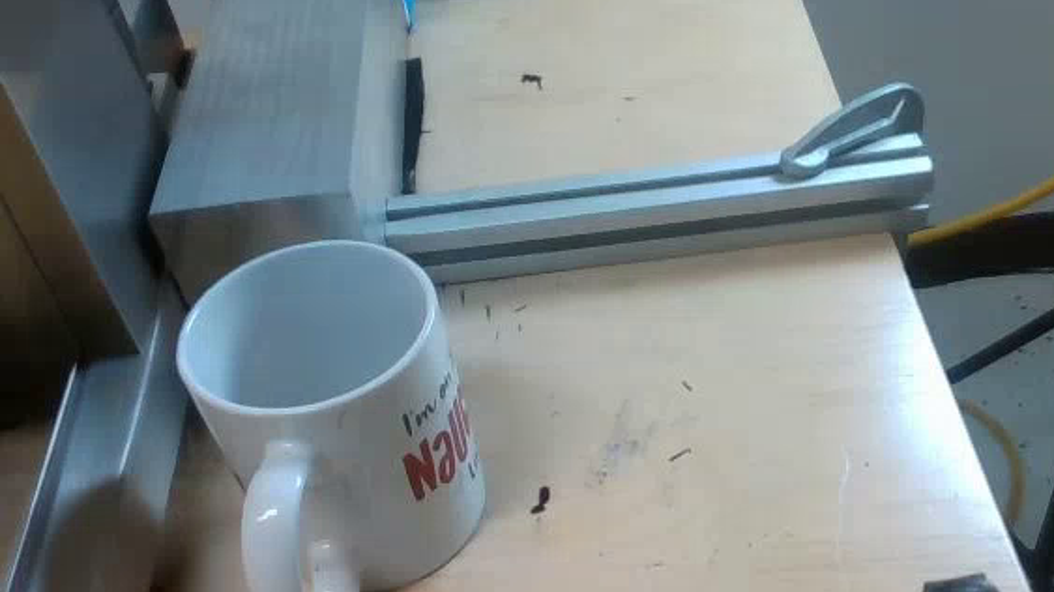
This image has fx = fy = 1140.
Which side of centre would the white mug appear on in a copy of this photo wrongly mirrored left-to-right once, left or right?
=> right
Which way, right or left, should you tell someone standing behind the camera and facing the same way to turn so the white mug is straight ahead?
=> left
